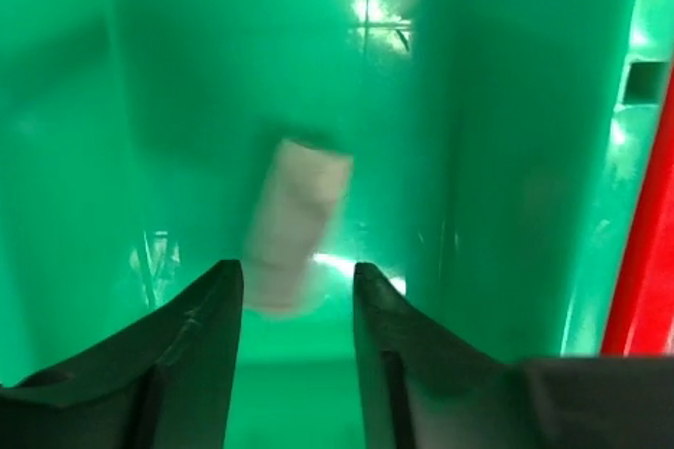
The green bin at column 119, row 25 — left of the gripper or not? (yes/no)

yes

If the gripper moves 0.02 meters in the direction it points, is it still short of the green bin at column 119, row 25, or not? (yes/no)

yes

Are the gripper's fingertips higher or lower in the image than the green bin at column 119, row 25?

lower

